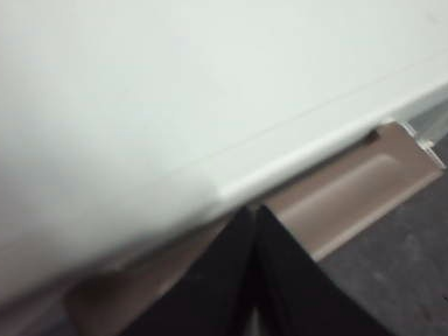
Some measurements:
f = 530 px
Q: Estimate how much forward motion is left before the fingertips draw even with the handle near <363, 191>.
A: 0.054 m
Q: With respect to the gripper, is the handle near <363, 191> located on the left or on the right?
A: right
